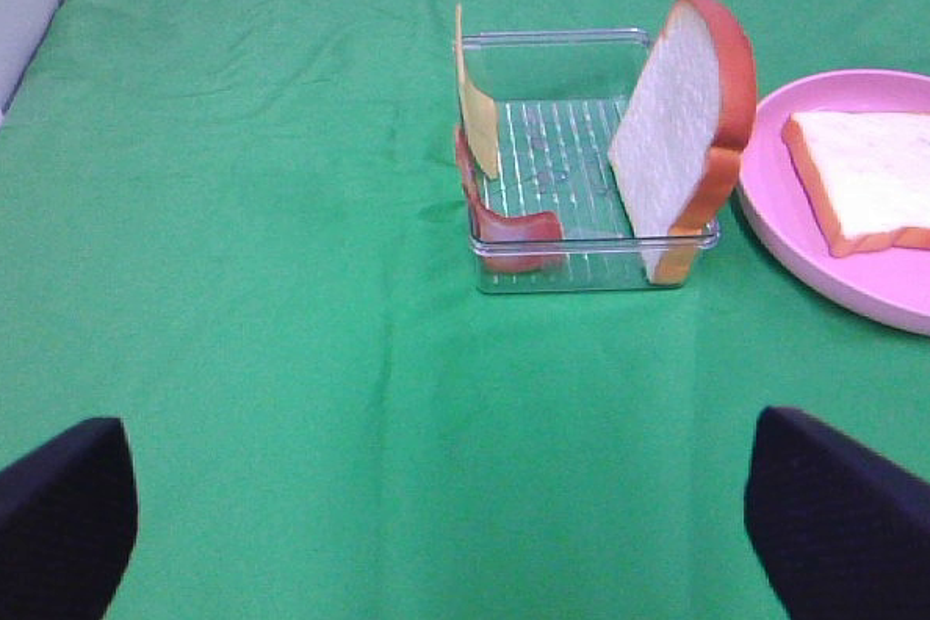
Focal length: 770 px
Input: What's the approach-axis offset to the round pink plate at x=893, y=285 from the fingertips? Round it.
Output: ~31 centimeters.
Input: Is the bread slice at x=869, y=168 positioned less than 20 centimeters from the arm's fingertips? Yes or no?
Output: No.
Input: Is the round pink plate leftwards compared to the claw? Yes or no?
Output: No.
